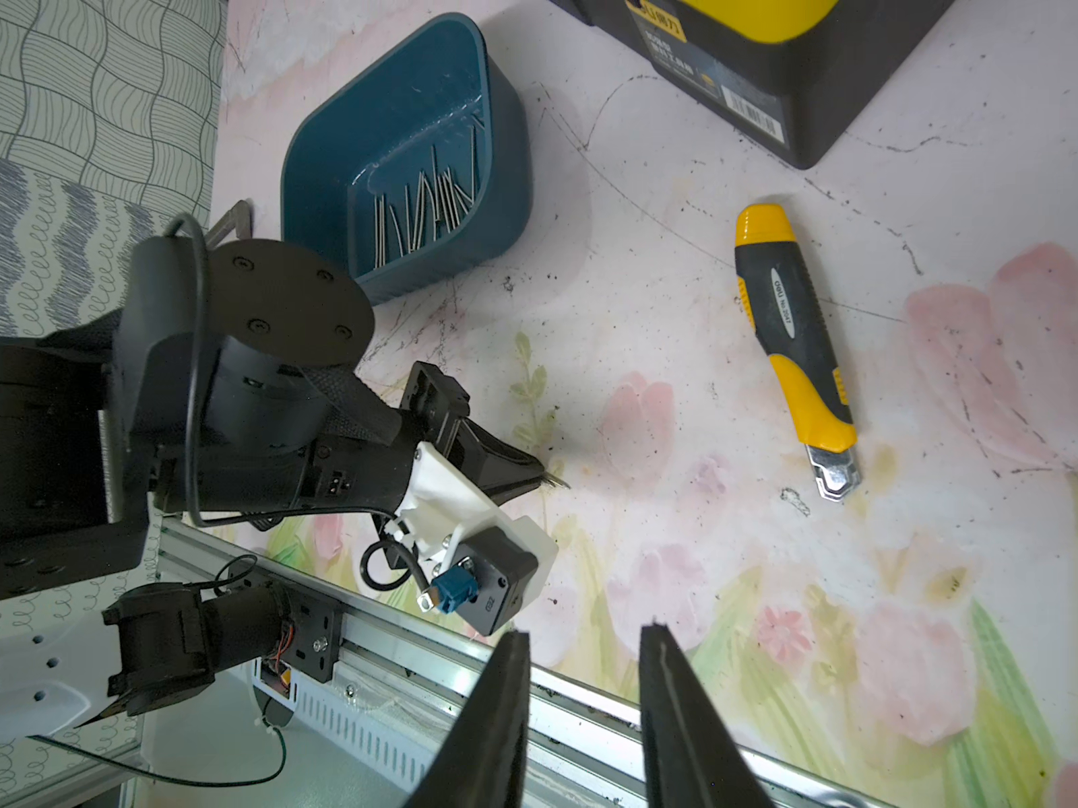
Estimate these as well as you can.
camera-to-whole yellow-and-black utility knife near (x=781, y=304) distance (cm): 24.6
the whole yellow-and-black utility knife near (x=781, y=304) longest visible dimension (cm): 15.6
